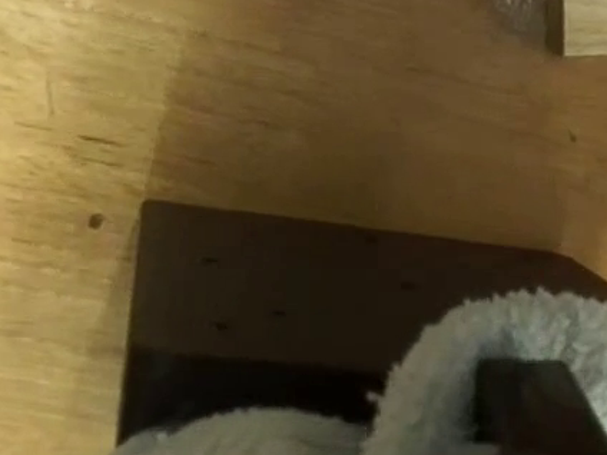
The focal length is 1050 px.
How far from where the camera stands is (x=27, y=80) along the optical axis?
0.306 meters

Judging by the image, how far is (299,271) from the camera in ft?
0.849

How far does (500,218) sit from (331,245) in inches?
2.65

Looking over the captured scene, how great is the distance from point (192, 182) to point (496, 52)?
0.328 feet

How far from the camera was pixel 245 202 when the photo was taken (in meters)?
0.321

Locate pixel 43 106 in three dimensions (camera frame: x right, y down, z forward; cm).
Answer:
(-7.5, -3.5, 30.8)

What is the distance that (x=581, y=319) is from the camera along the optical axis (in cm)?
17.2

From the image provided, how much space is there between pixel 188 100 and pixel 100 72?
0.026 m

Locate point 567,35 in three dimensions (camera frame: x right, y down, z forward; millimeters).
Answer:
(77, -56, 307)

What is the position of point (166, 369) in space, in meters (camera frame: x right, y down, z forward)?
(-0.024, 0.026, 0.188)

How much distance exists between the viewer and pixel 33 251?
31.7cm

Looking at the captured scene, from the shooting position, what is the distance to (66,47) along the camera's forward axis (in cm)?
30.5

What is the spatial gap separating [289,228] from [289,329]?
9.7 centimetres

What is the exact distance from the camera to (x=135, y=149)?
31.4cm

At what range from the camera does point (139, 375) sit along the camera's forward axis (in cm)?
18.8

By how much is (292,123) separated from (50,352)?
102mm

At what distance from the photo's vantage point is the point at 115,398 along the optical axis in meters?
0.330

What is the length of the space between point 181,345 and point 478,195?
16.2 cm
